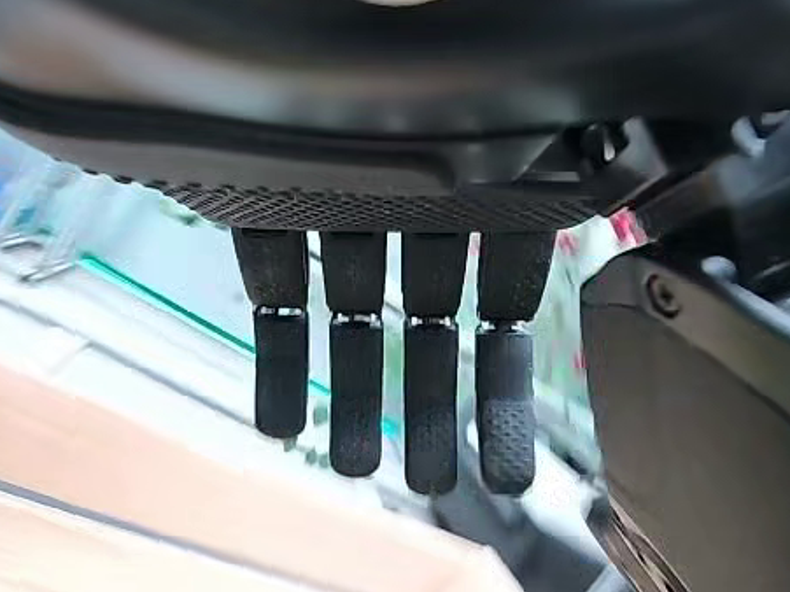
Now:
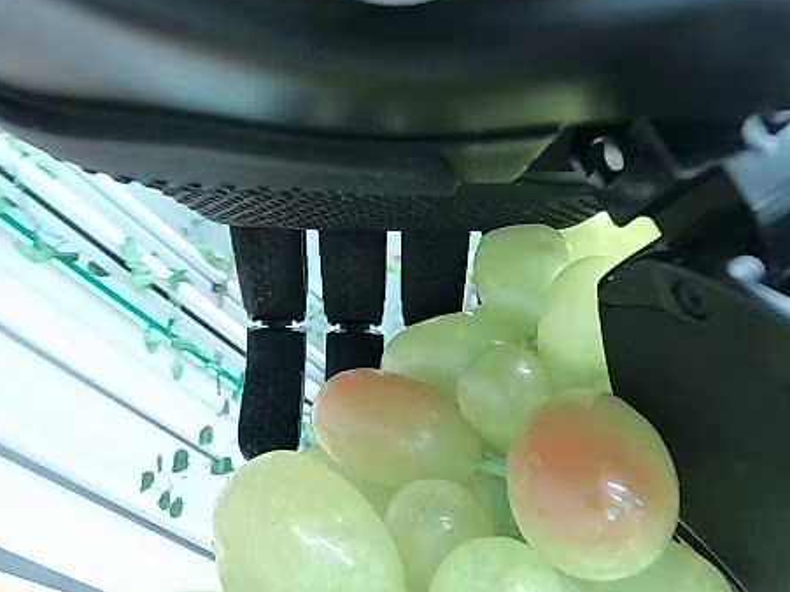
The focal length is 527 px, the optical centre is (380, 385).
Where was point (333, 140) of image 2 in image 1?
on the gripper
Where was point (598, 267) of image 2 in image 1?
moved
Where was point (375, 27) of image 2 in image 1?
on the gripper
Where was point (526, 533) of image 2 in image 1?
out of view
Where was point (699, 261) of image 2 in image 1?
on the gripper
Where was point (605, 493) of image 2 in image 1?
out of view
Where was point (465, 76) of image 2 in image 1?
on the gripper
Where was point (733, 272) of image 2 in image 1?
moved
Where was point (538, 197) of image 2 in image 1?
on the gripper
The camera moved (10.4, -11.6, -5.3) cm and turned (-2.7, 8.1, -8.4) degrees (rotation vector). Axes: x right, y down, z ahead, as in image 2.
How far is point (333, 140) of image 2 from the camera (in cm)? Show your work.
In image 1: it moves with the camera, so can't triangulate
Estimated depth ≈ 5.5 cm
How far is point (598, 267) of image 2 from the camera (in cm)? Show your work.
In image 1: it moved, so can't triangulate
Estimated depth ≈ 8.1 cm
